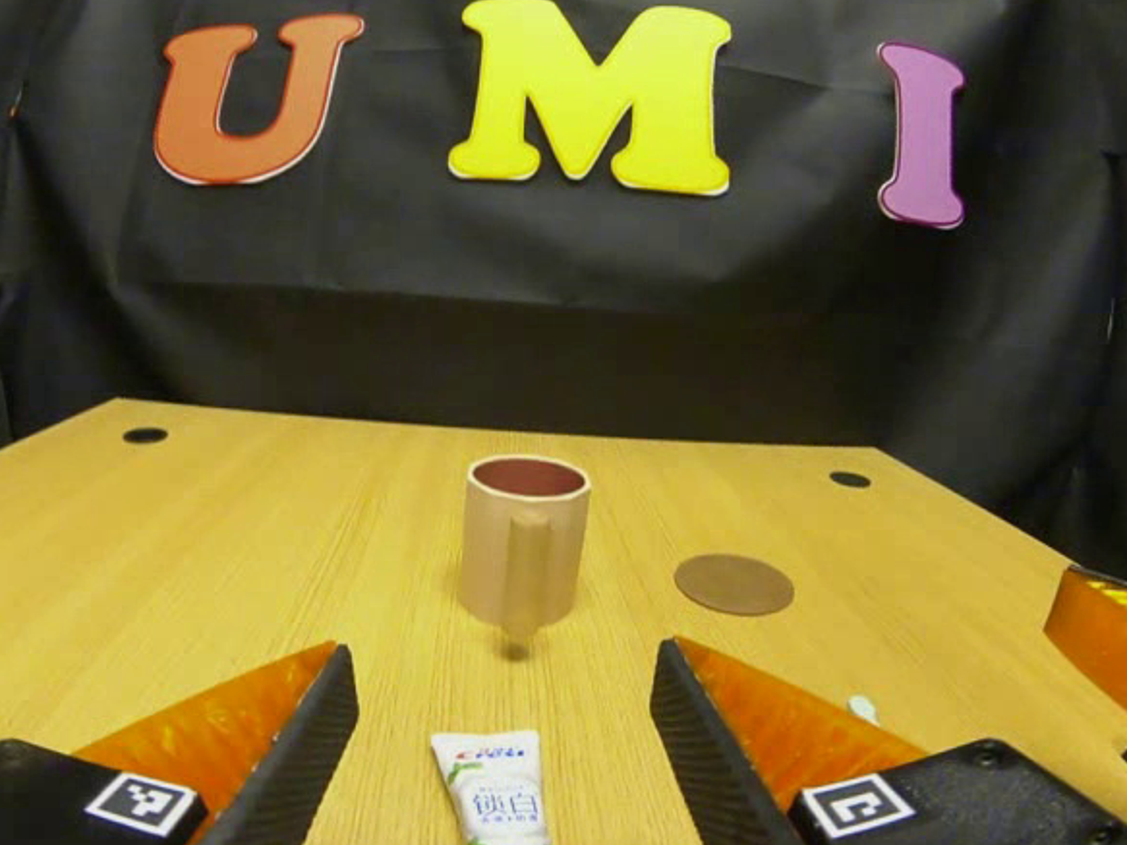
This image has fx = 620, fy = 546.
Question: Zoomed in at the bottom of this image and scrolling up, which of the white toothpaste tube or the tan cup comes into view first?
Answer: the white toothpaste tube

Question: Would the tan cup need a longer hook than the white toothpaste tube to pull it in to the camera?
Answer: yes

